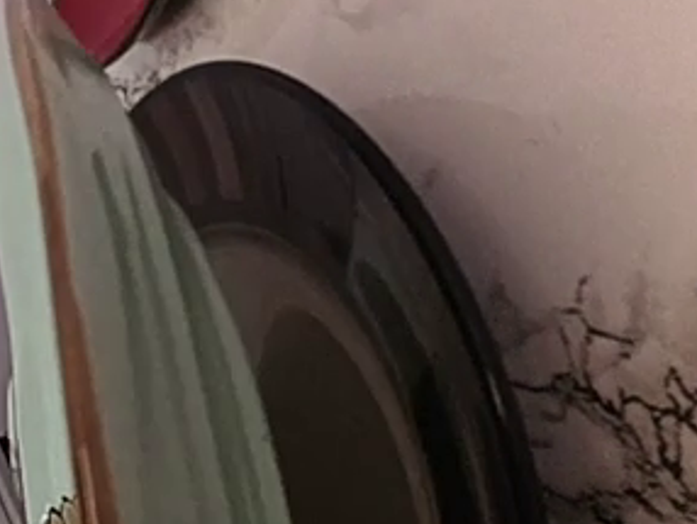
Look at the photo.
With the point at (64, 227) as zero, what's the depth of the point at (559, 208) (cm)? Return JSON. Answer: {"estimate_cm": 5.4}
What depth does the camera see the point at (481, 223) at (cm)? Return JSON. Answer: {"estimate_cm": 13.9}
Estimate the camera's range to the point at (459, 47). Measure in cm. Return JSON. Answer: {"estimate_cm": 14.4}
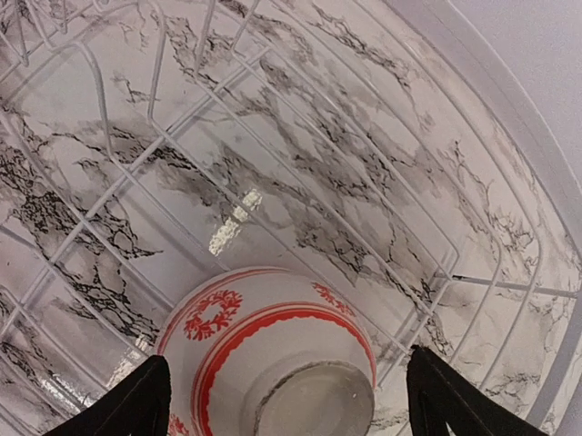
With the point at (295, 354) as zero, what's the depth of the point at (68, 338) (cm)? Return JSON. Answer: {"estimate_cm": 5.2}
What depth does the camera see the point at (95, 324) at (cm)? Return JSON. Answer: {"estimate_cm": 14.6}
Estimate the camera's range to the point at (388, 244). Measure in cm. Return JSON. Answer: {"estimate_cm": 20.2}
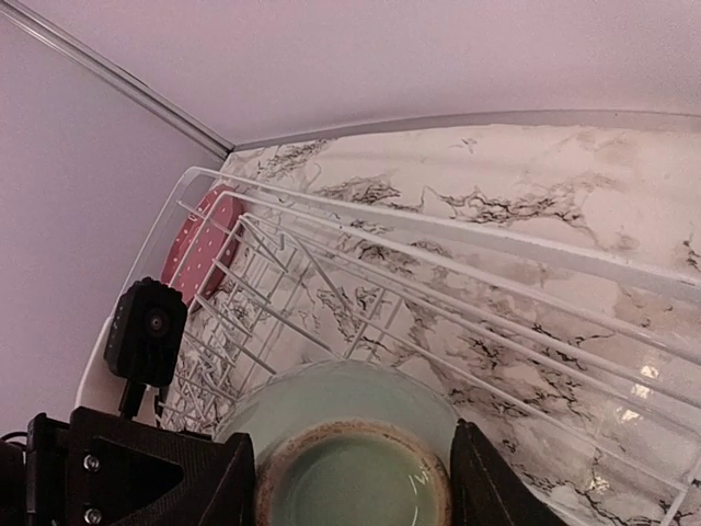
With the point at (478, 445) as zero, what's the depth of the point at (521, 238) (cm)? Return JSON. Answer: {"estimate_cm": 11.8}
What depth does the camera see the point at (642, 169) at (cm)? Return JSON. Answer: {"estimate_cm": 15.9}
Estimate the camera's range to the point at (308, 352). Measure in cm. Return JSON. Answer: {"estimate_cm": 28.1}
